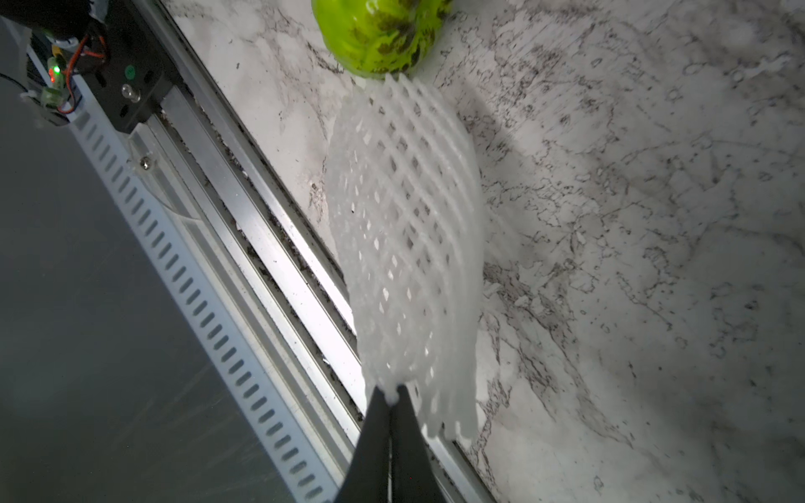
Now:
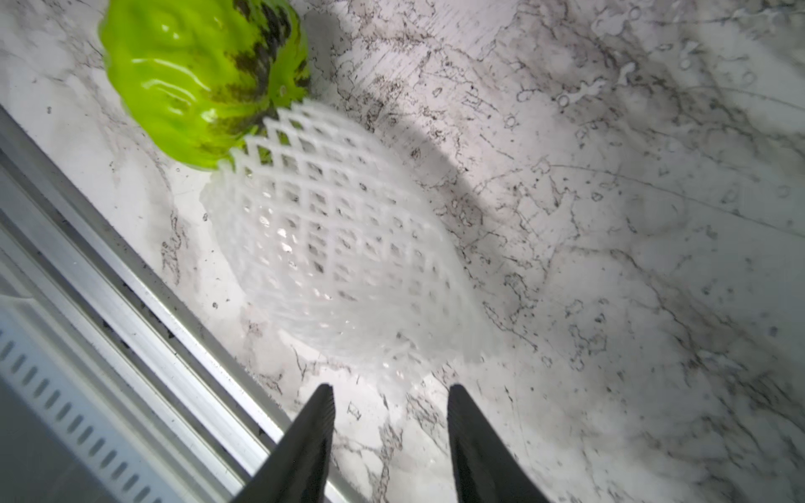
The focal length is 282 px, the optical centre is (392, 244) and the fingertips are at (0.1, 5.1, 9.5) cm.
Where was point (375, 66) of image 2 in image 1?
[535, 36]
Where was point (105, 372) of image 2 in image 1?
[246, 291]
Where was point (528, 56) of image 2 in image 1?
[703, 30]
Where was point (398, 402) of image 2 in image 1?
[510, 360]
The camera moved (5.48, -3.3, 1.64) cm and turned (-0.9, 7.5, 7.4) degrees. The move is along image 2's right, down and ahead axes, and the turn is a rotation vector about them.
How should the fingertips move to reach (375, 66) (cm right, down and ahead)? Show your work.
Same point in image 1: (535, 36)
Lens distortion: small
Corrected for the turn = (535, 36) rotated by (0.9, -7.5, -7.4) degrees = (466, 26)
Disparity in x = 466 - 375 = 91 px
Pixels from centre = 466 - 392 = 74 px
Depth = (focal length * move right - pixels from centre * move ahead) / disparity = (282 * 5.48 - 74 * 1.64) / 91 = (1545.36 - 121.36) / 91 = 1424 / 91 = 15.6 cm
Right of the camera ~ -1.0 cm
Down from the camera ~ -9.1 cm
Offset = (right, down, depth) - fingertips = (-1.0, -9.1, 15.6) - (0.1, 5.1, 9.5) = (-1.1, -14.2, 6.1) cm
Is that point where the fingertips would close? no
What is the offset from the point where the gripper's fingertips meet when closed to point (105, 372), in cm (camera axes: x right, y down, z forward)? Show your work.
Same point in image 1: (246, 291)
Lens distortion: small
Corrected for the turn = (246, 291) rotated by (0.9, -7.5, -7.4) degrees = (204, 312)
Disparity in x = 204 - 105 = 99 px
Pixels from centre = 204 - 392 = -188 px
Depth = (focal length * move right - pixels from centre * move ahead) / disparity = (282 * 5.48 - (-188) * 1.64) / 99 = (1545.36 - (-308.32)) / 99 = 1853.68 / 99 = 18.7 cm
Right of the camera ~ -19.1 cm
Down from the camera ~ 8.0 cm
Offset = (right, down, depth) - fingertips = (-19.1, 8.0, 18.7) - (0.1, 5.1, 9.5) = (-19.2, 2.9, 9.2) cm
Is that point where the fingertips would close? no
